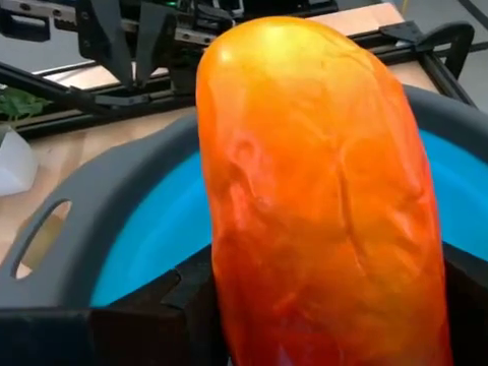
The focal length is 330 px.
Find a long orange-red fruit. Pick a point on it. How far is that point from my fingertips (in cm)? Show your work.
Where the fingertips would meet: pixel (322, 241), depth: about 10.9 cm
Long orange-red fruit: pixel (327, 252), depth: about 6.2 cm
Ahead = object depth - fingertip depth = 6.2 - 10.9 = -4.7 cm
Right of the fingertips: about -0.3 cm
Down from the fingertips: about -0.6 cm
Straight-line distance = sqrt(ahead^2 + right^2 + down^2) = sqrt((-4.7)^2 + (-0.3)^2 + (-0.6)^2) = 4.7 cm
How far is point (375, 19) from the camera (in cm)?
60.6
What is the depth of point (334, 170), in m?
0.06
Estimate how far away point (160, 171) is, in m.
0.14
